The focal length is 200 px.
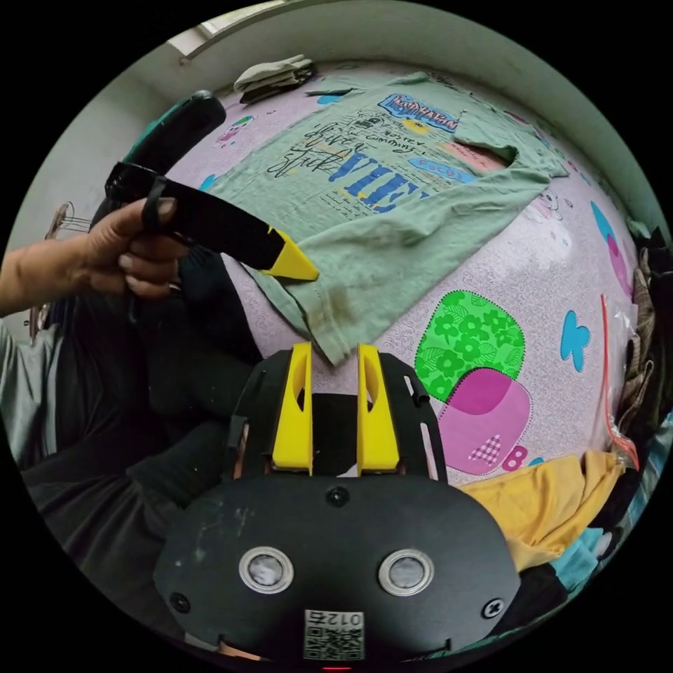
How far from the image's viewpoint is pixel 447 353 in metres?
0.21

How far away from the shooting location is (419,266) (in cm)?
21.5

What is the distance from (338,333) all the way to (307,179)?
25.5cm

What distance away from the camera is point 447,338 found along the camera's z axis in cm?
21.1

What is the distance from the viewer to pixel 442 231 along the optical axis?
0.21 metres

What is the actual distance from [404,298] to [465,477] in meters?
0.26

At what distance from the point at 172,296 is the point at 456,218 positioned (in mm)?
413

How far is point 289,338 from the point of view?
0.797 feet

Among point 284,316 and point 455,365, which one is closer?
point 455,365

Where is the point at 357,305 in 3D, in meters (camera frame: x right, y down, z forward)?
(0.022, -0.043, 0.224)

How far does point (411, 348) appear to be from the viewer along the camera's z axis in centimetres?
21.9

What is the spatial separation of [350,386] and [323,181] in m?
0.30

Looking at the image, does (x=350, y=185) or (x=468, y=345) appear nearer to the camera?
(x=468, y=345)

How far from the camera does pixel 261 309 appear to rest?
0.25 metres

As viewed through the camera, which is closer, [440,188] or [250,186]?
[440,188]

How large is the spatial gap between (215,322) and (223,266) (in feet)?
0.29

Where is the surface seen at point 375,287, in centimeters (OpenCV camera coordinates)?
(4.3, -6.5, 22.3)

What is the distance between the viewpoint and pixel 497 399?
19.6 cm

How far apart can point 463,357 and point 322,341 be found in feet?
0.55

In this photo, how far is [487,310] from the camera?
20.1cm

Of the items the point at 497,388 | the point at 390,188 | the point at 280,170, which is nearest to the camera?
the point at 497,388

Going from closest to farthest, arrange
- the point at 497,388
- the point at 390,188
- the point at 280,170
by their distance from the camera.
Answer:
the point at 497,388, the point at 390,188, the point at 280,170

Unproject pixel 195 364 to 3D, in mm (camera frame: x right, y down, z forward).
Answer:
(-175, 27, 202)
